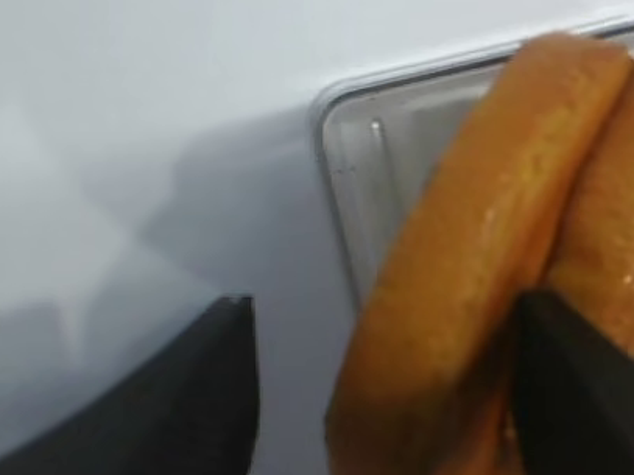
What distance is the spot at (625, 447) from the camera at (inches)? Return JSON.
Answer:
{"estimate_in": 3.0}
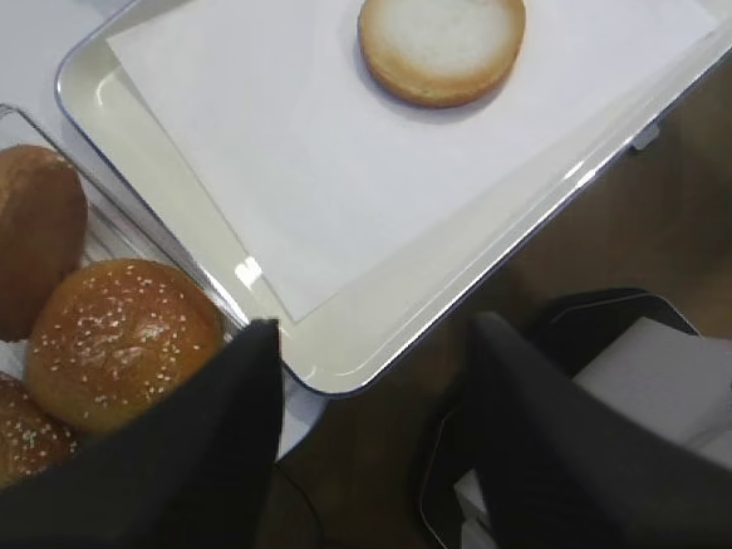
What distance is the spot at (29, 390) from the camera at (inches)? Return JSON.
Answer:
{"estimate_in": 11.8}
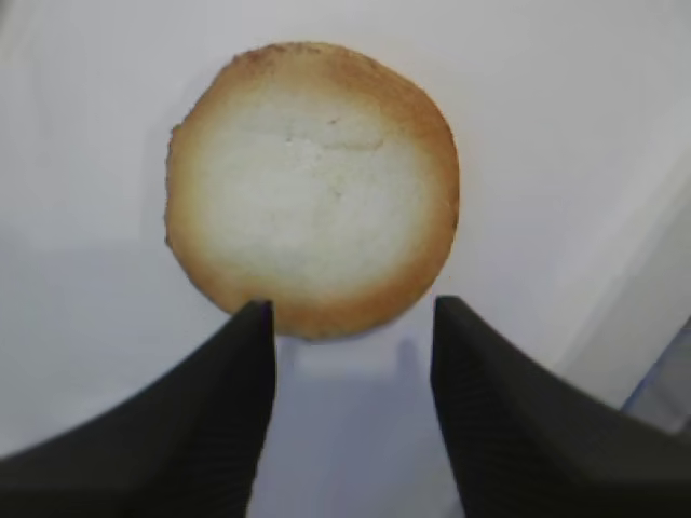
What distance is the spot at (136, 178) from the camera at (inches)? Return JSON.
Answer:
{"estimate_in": 7.1}
